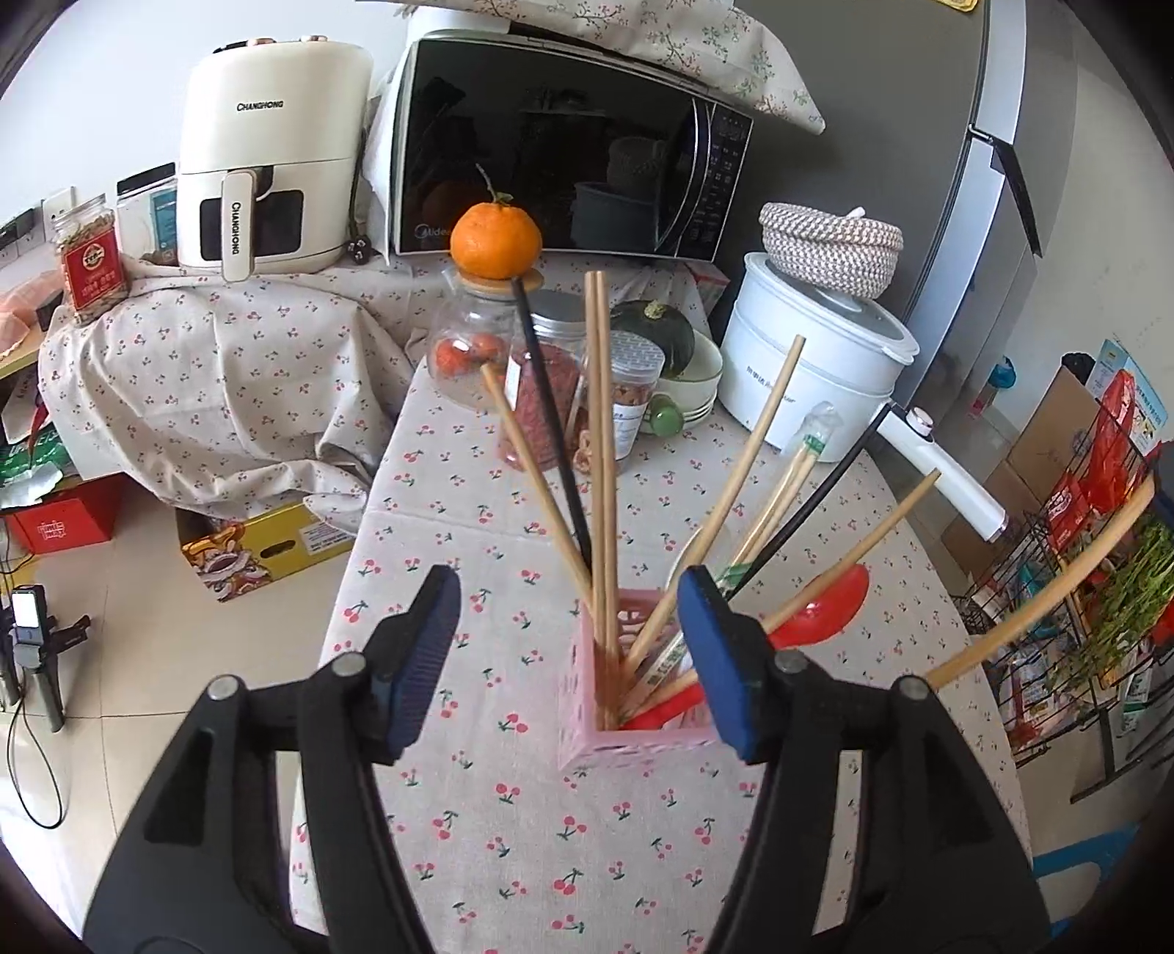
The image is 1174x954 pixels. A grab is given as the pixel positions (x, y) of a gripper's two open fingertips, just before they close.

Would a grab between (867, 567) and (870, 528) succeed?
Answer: No

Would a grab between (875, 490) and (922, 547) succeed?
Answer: Yes

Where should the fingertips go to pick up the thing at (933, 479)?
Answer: [[850, 525], [886, 569]]

